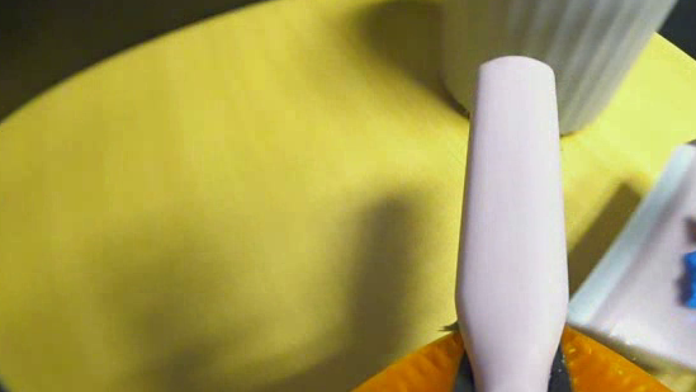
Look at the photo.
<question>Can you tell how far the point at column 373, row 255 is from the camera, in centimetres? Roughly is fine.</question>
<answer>The point at column 373, row 255 sits 29 centimetres from the camera.</answer>
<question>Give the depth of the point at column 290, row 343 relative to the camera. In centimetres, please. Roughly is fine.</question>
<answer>The point at column 290, row 343 is at a depth of 26 centimetres.</answer>
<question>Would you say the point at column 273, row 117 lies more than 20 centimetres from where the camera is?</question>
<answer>Yes.</answer>
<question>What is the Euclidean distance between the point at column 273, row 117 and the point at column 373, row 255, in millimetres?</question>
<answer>The 3D distance between the point at column 273, row 117 and the point at column 373, row 255 comes to 176 millimetres.</answer>
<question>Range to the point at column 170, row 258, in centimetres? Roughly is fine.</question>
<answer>The z-distance from the camera to the point at column 170, row 258 is 30 centimetres.</answer>
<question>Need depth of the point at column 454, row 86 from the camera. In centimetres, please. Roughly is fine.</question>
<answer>Along the camera's viewing axis, the point at column 454, row 86 is 35 centimetres out.</answer>
